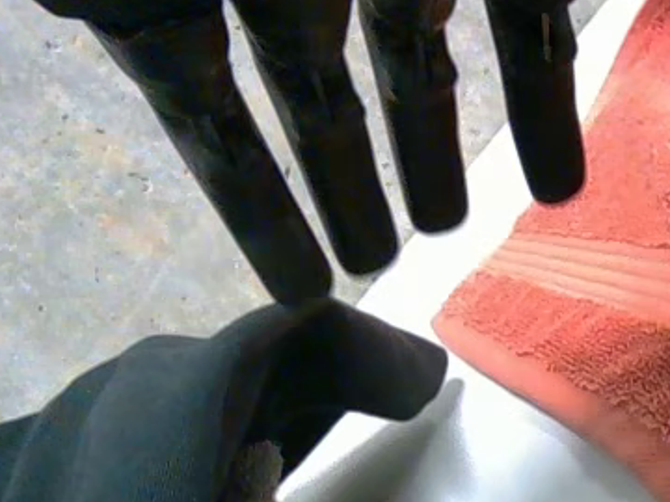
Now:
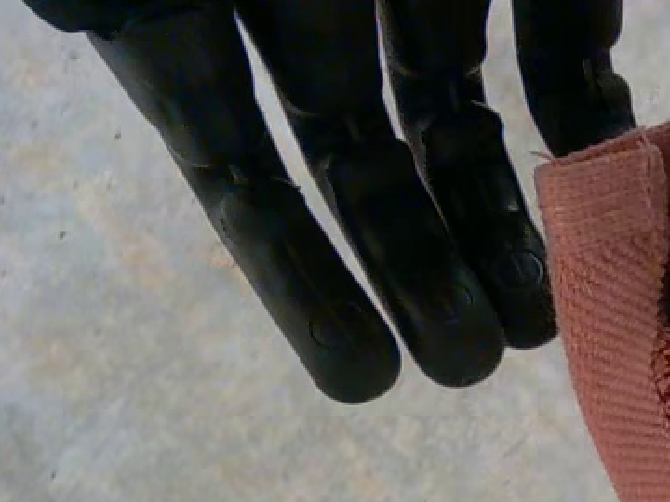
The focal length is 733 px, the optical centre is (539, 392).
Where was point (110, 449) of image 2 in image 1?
out of view
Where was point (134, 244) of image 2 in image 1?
out of view
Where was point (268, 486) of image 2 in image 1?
out of view
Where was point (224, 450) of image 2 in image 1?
out of view
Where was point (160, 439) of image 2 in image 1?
out of view
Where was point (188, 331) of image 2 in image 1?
out of view
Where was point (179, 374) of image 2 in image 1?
out of view
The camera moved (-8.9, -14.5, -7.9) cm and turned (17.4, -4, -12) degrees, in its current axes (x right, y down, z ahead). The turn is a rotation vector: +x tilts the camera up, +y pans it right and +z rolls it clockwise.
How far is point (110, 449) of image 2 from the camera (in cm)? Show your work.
Match in image 1: out of view, so can't triangulate
Depth ~ 56.7 cm
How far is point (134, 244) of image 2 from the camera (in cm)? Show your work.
Match in image 1: out of view, so can't triangulate
Depth ~ 56.2 cm
